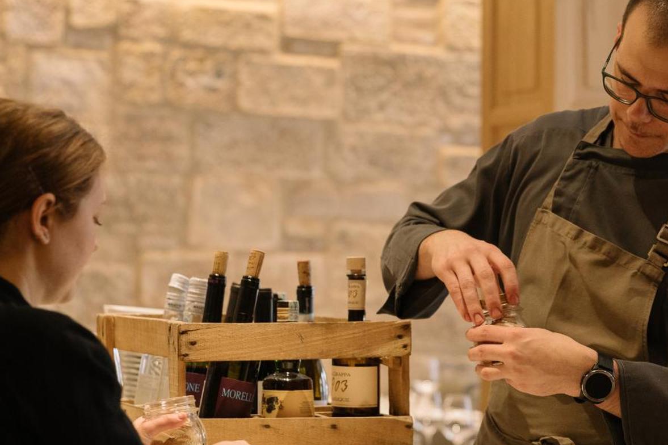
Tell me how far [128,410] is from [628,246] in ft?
3.16

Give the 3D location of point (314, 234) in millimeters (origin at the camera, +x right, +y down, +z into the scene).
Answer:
(-102, 65, 6677)

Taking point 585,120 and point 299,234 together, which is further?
point 299,234

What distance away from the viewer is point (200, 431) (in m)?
1.88

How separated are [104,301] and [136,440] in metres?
5.00

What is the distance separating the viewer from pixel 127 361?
2673mm

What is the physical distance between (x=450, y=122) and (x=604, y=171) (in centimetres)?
463

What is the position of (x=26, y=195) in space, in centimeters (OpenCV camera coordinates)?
(-36, -3, 150)

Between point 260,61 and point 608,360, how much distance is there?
4.87 m

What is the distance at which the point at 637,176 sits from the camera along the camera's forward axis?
2.18 metres

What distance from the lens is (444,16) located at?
682cm

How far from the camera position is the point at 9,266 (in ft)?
4.97

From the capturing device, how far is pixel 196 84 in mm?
6522

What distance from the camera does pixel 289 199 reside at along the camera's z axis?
6654 mm

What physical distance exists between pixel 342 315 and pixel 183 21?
1729 mm

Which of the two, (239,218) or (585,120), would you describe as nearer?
(585,120)

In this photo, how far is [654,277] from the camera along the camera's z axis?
6.78 ft

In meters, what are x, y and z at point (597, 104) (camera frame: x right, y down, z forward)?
(0.92, -0.41, 4.34)

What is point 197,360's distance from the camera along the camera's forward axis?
2107mm

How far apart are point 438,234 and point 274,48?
4575mm
